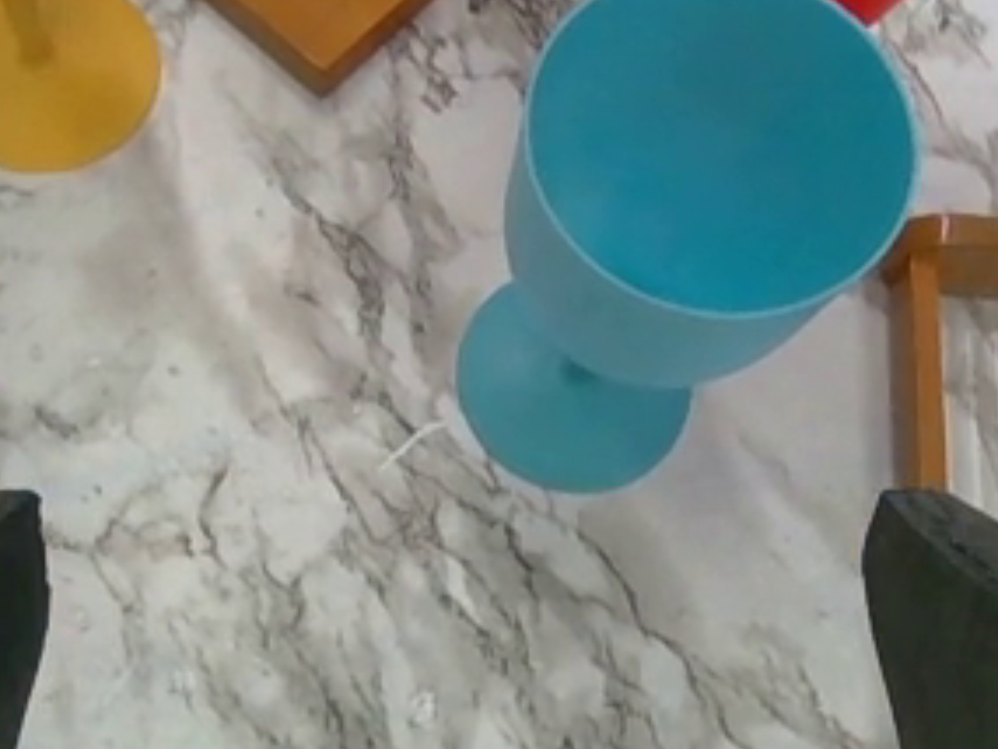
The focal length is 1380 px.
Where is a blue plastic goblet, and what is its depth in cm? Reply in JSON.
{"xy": [719, 138], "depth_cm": 33.4}
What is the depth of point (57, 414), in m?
0.410
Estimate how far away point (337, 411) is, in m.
0.422
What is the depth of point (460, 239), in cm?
44.8
